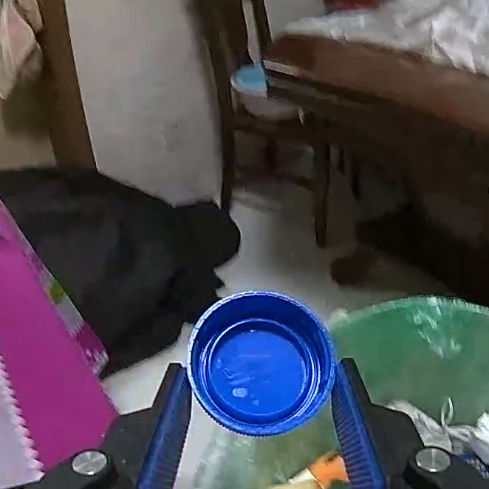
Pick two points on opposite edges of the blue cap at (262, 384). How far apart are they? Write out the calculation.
True size: about 4.0 cm
Edge pixels: (262, 291), (262, 436)
Apparent size = 436 - 291 = 145 px
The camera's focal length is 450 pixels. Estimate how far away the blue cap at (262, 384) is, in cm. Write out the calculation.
Distance from the camera = focal length * true size / apparent size = 450 * 4.0 / 145 = 12.4 cm
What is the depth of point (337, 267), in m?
1.39
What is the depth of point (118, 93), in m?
1.34
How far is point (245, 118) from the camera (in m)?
1.44
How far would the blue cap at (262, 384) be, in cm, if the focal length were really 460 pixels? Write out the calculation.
Distance from the camera = focal length * true size / apparent size = 460 * 4.0 / 145 = 12.7 cm
